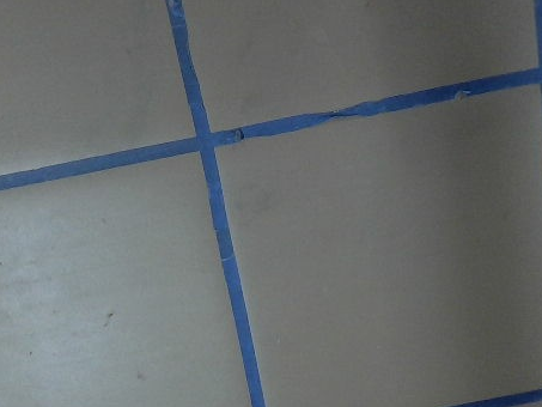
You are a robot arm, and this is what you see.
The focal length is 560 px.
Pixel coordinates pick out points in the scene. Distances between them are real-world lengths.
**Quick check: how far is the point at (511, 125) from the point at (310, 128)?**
5.5 inches

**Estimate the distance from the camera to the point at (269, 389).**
16.5 inches

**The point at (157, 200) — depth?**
15.4 inches

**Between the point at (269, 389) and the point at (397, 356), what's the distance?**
4.0 inches

